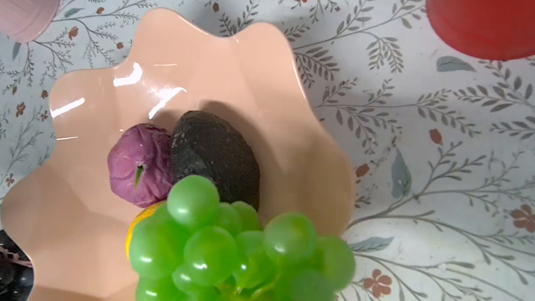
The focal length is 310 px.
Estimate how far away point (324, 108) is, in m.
0.234
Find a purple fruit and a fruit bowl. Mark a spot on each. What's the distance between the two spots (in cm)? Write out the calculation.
Purple fruit: pixel (140, 153), depth ≈ 21.2 cm
Fruit bowl: pixel (186, 69), depth ≈ 23.9 cm
Offset across the image ≈ 6.5 cm
Depth offset = 23.9 - 21.2 = 2.7 cm
Total distance = √(offset across the image² + depth offset²) = √(6.5² + 2.7²) = 7.0 cm
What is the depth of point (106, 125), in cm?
26.1
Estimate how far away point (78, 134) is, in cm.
25.5
